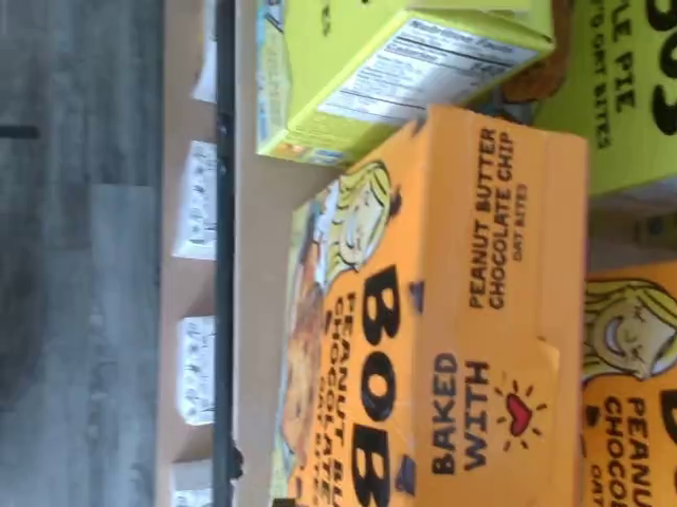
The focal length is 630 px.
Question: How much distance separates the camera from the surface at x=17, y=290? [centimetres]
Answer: 91.4

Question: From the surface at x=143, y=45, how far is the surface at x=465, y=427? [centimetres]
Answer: 100.6

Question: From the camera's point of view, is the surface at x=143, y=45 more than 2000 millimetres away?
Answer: No.

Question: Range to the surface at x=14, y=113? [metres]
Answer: 0.940

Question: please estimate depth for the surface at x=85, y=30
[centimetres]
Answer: 98.9

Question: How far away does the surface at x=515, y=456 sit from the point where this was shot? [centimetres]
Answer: 15.9

